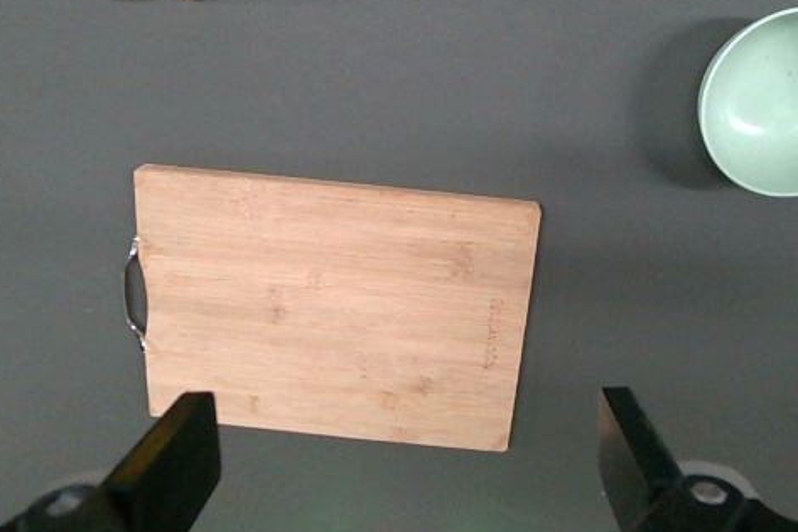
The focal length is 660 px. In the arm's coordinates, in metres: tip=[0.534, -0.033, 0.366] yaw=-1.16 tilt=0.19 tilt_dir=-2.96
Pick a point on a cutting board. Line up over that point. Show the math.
Cutting board: pixel (333, 308)
Where the gripper would land: (459, 137)
Gap right in the image ~ -0.108 m
Gap up in the image ~ -0.143 m
Image right, in the arm's axes = (cos(yaw), sin(yaw)) = (cos(-1.16), sin(-1.16)) = (0.399, -0.917)
Image up, in the arm's axes = (-sin(yaw), cos(yaw)) = (0.917, 0.399)
Move = gap right * image right + gap up * image up = -0.108 * (0.399, -0.917) + (-0.143) * (0.917, 0.399) = (-0.174, 0.042) m
Goal = tip + move = (0.534, -0.033) + (-0.174, 0.042) = (0.360, 0.009) m
Distance to move = sqrt((-0.174)**2 + 0.042**2) = 0.179 m
Lined up before moving (within 0.02 m)? 0.179 >= 0.02, so no
